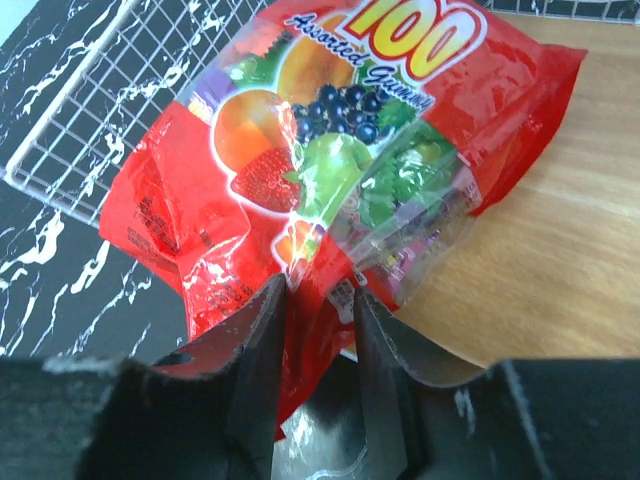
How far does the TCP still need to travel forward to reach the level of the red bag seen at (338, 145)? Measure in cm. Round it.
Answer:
About 4 cm
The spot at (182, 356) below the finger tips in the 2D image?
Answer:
Yes
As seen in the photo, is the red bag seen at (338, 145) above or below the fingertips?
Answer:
Above
